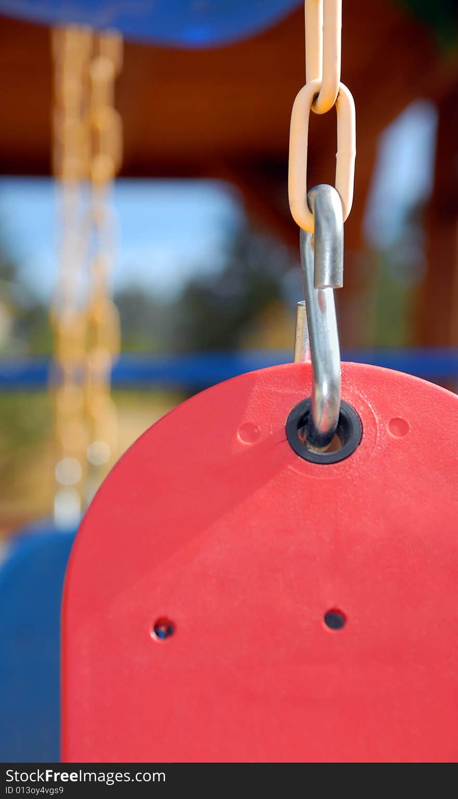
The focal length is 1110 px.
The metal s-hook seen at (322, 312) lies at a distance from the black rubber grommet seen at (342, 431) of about 0.033 metres.
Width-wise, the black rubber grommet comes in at 0.021 metres.
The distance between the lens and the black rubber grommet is 0.304 metres.
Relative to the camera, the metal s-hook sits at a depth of 0.298 metres.
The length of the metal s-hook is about 0.071 metres.
